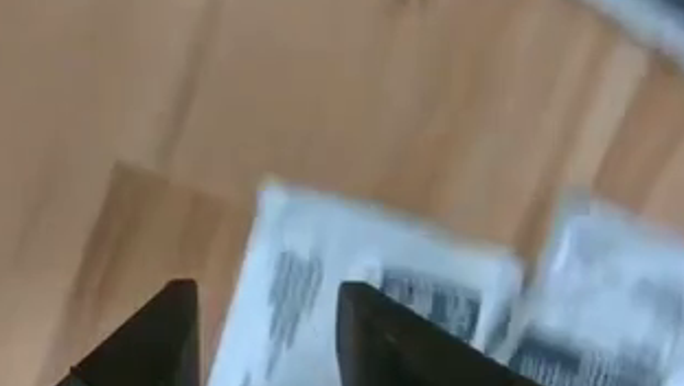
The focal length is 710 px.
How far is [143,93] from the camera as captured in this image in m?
0.122

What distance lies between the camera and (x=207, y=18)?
12.3 centimetres

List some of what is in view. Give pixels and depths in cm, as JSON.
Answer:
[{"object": "white sachet", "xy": [297, 349], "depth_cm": 13.8}]

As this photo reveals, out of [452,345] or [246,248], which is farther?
[246,248]

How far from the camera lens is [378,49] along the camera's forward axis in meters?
0.132

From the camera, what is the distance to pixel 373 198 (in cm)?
13.7

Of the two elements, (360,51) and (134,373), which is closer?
(134,373)

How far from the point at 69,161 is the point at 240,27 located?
0.126ft

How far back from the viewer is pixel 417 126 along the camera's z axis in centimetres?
13.7

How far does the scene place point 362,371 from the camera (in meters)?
0.093

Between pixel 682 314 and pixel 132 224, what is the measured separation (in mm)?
113

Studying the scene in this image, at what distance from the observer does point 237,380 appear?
0.446 ft

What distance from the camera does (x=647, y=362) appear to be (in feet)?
0.520

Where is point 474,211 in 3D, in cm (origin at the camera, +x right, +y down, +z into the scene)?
(2.5, 0.4, 14.3)

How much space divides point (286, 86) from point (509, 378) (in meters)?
0.070

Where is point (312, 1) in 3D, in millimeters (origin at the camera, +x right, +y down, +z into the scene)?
(-6, -34, 127)

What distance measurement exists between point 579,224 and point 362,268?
0.145ft

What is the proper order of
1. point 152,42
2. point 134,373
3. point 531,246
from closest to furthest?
point 134,373
point 152,42
point 531,246
